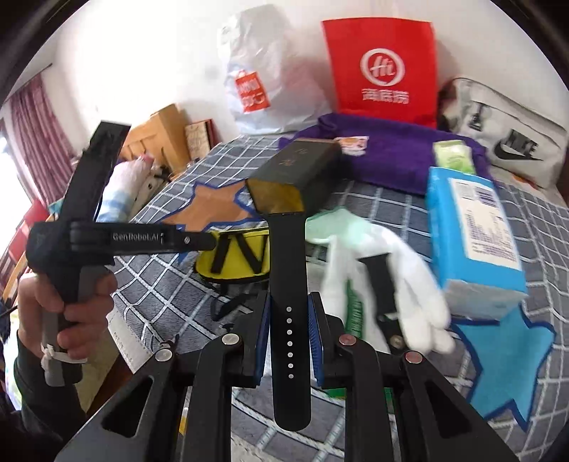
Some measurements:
nearest to cam (the surface at (200, 155)|the gloves at (409, 274)): The gloves at (409, 274).
nearest to cam (the surface at (375, 196)|the black strap at (288, 284)): The black strap at (288, 284).
depth reading for the surface at (197, 373): 6cm.
closer one (the surface at (346, 138), the surface at (161, 105)): The surface at (346, 138).
